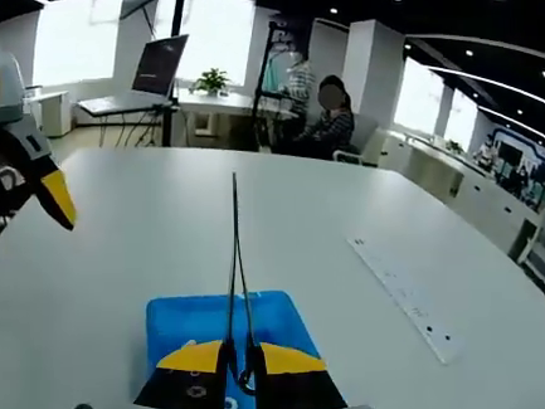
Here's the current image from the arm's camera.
Need depth of the spot at (181, 322) from the camera.
=> about 7.7 in
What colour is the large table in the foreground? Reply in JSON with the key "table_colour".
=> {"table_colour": "white"}
how far away is point (309, 162) from the camera in this shot
=> about 33.1 in
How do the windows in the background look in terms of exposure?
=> The windows are overexposed and look almost pure white.
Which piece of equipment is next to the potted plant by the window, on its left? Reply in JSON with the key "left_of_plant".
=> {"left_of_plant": "laptop"}
Ranking point (363, 375) and point (371, 135) by distance from the camera, which comes out farther?
=> point (371, 135)
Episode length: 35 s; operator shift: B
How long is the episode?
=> 35 seconds
